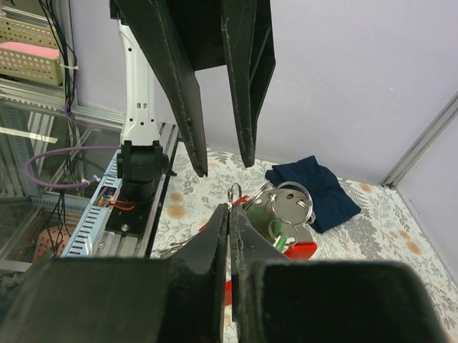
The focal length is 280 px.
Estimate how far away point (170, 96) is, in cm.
13.3
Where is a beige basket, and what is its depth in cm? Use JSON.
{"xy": [18, 64], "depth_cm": 76.6}
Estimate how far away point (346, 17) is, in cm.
63.9
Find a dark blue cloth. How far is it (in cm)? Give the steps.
Pixel: (334, 207)
Edges: (288, 163), (343, 221)
Size in the image = √((343 - 288)² + (221 - 163)²) = 80 px
True size ≈ 21.0 cm
Distance from the camera = focal length · true size / size in the image = 280 · 21.0 / 80 = 73.5 cm
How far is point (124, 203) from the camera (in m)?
0.56
